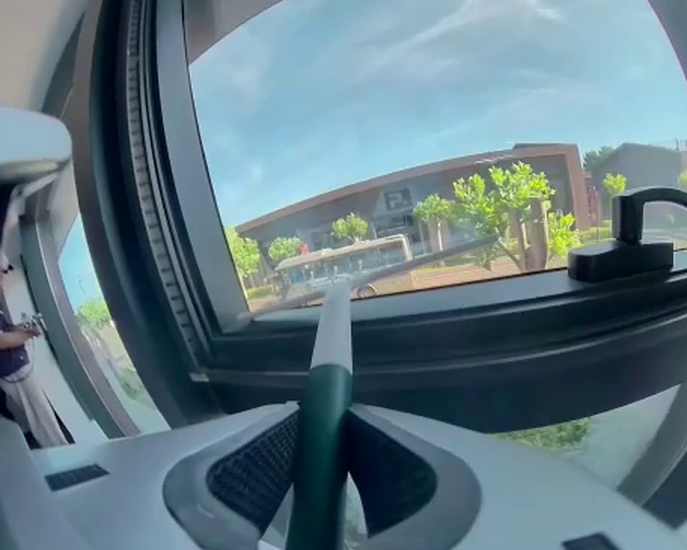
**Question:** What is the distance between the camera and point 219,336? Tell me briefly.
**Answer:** The z-distance from the camera to point 219,336 is 21.0 cm.

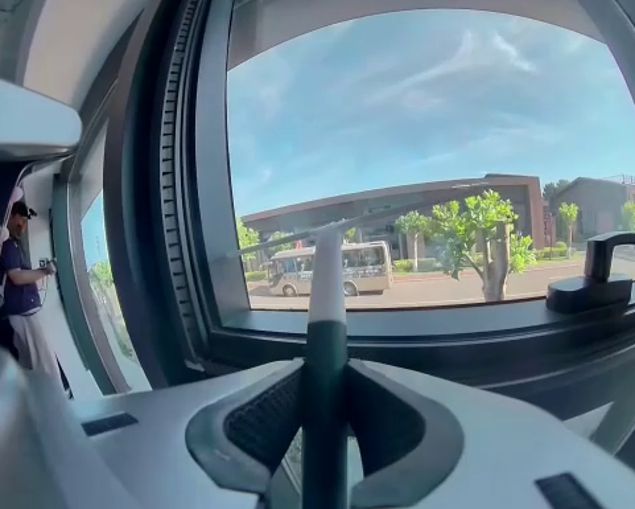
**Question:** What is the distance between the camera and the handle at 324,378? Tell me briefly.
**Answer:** The z-distance from the camera to the handle at 324,378 is 9.2 cm.

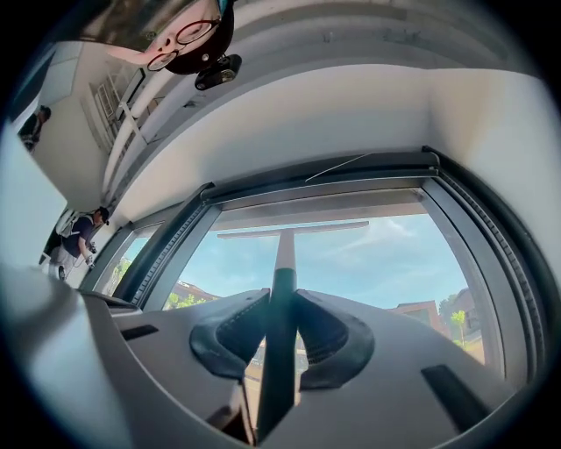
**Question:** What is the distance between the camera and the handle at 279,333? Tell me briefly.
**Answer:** The z-distance from the camera to the handle at 279,333 is 8.4 cm.

